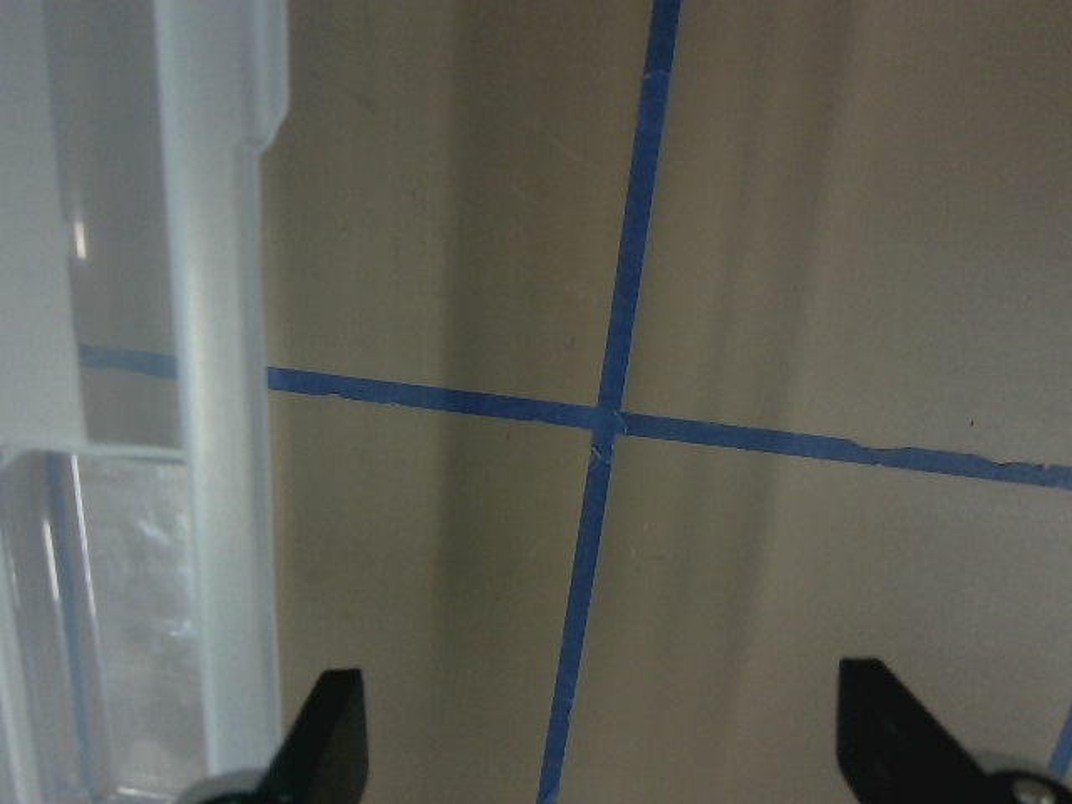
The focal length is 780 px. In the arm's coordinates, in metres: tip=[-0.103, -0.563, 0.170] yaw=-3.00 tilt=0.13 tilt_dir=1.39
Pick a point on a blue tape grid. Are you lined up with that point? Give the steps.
Blue tape grid: at (608, 422)
Going straight down, the gripper lands at: (584, 442)
Gap right in the image ≈ 0.010 m
Gap up in the image ≈ 0.009 m
Image right, in the arm's axes = (cos(yaw), sin(yaw)) = (cos(-3.00), sin(-3.00)) = (-0.990, -0.141)
Image up, in the arm's axes = (-sin(yaw), cos(yaw)) = (0.141, -0.990)
Move = gap right · image right + gap up · image up = 0.010 · (-0.990, -0.141) + 0.009 · (0.141, -0.990) = (-0.009, -0.010) m
Goal = tip + move = (-0.103, -0.563) + (-0.009, -0.010) = (-0.112, -0.573) m
Length of the move = √((-0.009)² + (-0.010)²) = 0.013 m
Lined up (within 0.02 m)? 0.013 < 0.02, so yes
